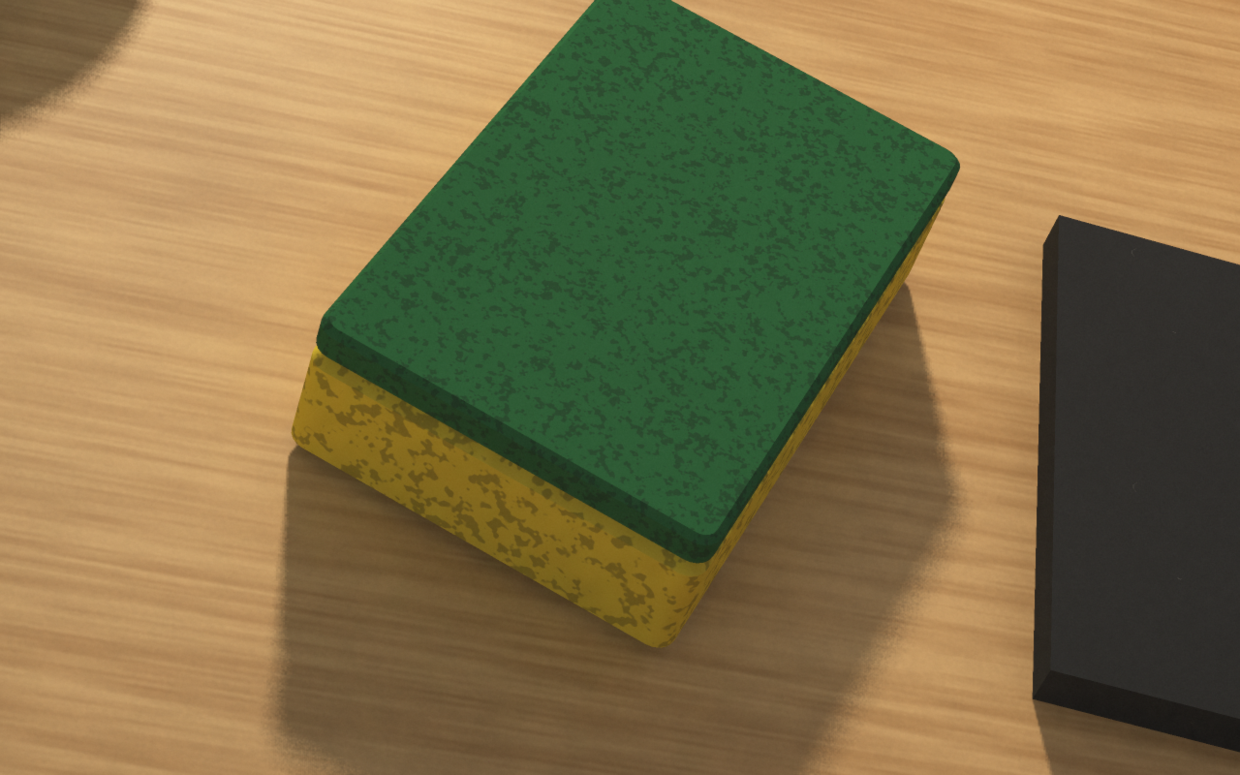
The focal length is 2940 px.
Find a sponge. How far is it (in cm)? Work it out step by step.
Position in the image: (624, 309)
Edge pixels: (439, 180), (815, 420)
Apparent size = sqrt((815 - 439)**2 + (420 - 180)**2) = 446 px
Actual size ~ 6.5 cm
Distance from the camera = focal length * actual size / apparent size = 2940 * 6.5 / 446 = 42.8 cm
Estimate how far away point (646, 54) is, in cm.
45.3
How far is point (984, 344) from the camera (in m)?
0.470
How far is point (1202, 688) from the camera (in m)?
0.425
